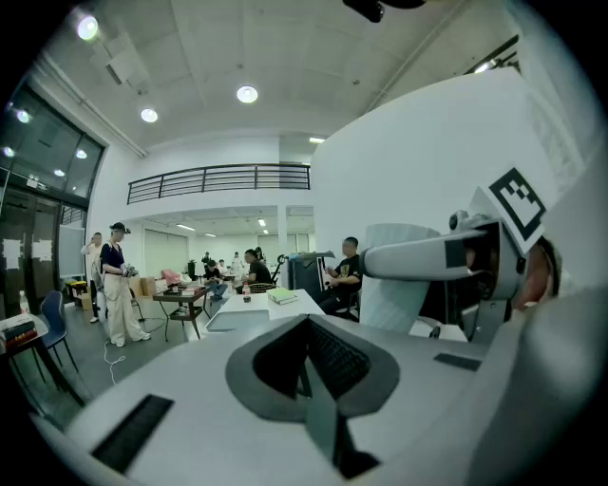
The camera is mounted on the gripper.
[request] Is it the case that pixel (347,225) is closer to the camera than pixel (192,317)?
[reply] no
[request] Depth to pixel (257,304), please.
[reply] 1.03 meters
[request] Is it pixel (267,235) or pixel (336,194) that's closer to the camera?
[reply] pixel (336,194)
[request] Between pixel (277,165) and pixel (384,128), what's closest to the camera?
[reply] pixel (384,128)
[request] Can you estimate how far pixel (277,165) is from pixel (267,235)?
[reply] 4.26 meters
